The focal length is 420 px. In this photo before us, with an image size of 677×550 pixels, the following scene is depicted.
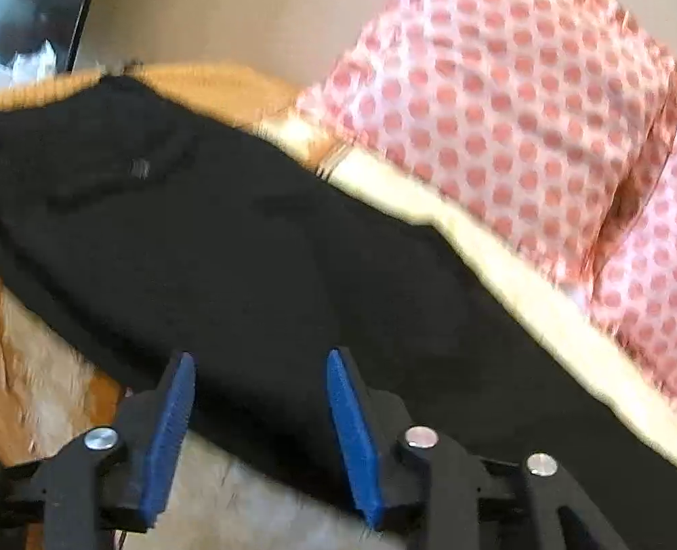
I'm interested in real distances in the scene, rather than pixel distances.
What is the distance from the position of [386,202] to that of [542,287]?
0.825ft

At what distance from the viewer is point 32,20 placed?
21.47 inches

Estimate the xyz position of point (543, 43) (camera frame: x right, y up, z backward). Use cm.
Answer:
(31.2, 31.9, -48.2)

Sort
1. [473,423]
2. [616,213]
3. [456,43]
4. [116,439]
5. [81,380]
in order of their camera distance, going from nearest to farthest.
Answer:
[116,439]
[81,380]
[473,423]
[456,43]
[616,213]

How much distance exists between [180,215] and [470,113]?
449 millimetres

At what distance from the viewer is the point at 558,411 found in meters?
0.276

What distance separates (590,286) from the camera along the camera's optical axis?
55.2 cm

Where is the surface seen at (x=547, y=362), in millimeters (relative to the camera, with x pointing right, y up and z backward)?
(178, -72, -316)

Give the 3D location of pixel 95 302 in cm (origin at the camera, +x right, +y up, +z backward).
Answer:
(-9.2, -1.1, -14.0)

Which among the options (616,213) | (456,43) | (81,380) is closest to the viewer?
(81,380)

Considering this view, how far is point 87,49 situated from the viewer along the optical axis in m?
0.722

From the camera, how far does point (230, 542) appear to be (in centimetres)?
17.3

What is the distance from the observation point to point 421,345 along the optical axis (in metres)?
0.261

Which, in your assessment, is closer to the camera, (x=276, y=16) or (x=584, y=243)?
(x=584, y=243)

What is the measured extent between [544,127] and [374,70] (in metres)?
0.257

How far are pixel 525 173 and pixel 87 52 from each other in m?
0.920

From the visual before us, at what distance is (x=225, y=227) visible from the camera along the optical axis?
21.9cm

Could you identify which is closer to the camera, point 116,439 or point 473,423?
point 116,439

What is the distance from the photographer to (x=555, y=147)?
516mm

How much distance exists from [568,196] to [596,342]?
0.205 m

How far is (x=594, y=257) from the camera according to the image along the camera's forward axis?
61.1 cm

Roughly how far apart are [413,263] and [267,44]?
565 millimetres

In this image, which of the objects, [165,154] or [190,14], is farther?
[190,14]
